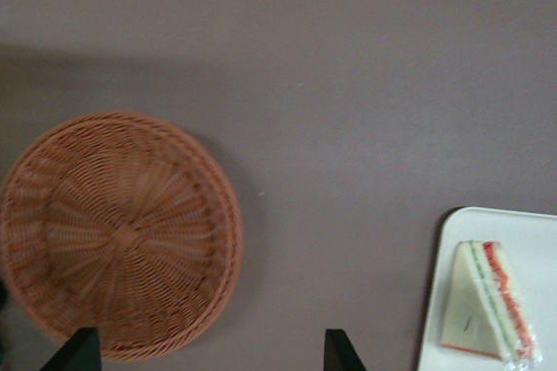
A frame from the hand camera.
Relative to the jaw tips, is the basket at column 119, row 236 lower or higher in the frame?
higher
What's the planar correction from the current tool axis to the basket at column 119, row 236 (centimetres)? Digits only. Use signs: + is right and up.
(-14, -3)
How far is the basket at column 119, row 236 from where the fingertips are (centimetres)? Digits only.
35
